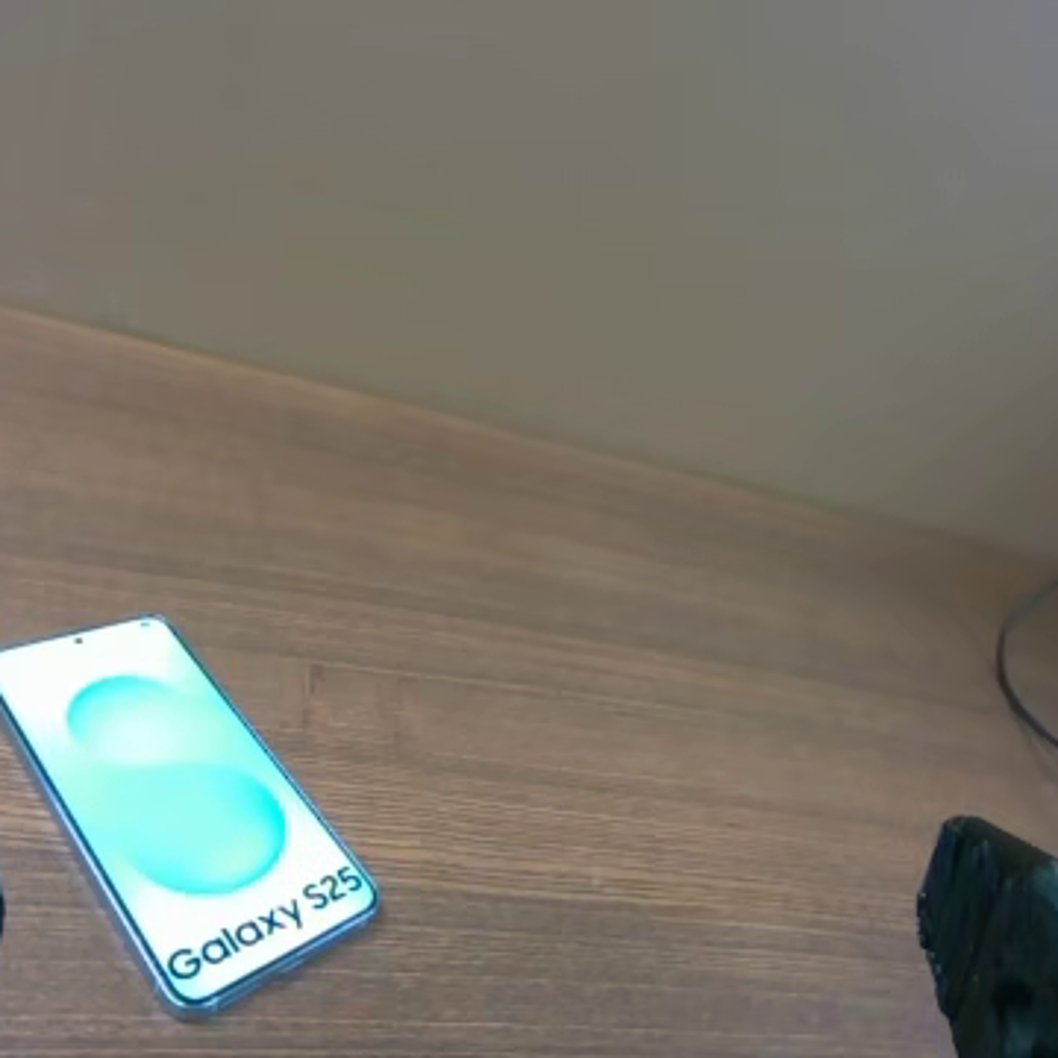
Query: Does the phone at 236,883 have a width larger than 13 centimetres? Yes or no?
Result: No.
Query: Camera-to-phone at 236,883 range? A rough figure will do.
Result: The camera depth at the phone at 236,883 is 28 centimetres.
